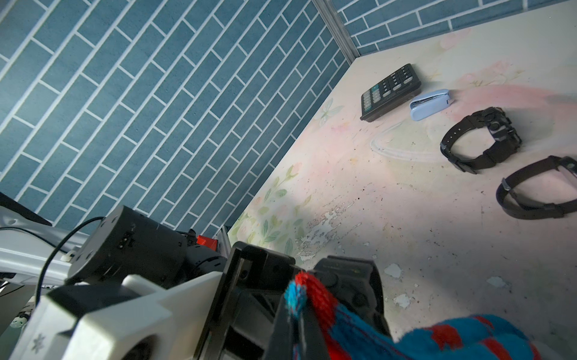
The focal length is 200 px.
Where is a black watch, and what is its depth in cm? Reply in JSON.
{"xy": [491, 119], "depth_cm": 24.1}
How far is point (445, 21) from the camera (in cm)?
46.3
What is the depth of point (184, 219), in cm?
66.6
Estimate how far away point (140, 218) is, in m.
0.168
